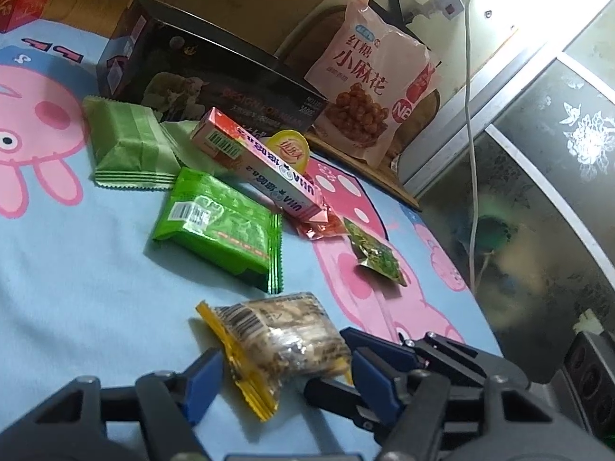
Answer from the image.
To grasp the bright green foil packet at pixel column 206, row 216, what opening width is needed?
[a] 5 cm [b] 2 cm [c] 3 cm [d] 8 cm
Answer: [d] 8 cm
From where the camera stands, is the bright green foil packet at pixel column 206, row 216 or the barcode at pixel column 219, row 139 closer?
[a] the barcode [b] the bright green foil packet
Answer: [b] the bright green foil packet
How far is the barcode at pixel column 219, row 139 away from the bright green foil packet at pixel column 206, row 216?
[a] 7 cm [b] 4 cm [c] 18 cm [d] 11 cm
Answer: [a] 7 cm
